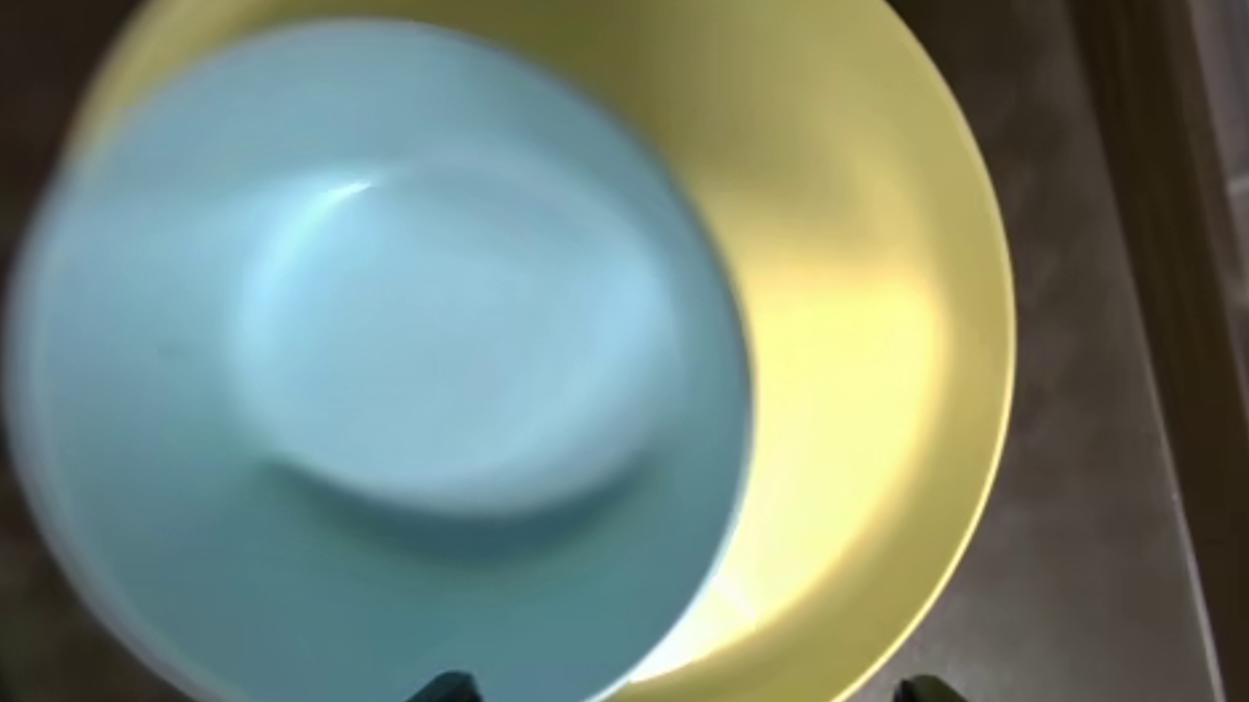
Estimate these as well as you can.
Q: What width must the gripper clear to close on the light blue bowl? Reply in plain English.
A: The light blue bowl: about 0.117 metres.
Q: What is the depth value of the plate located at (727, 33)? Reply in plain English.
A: The depth is 0.169 metres.
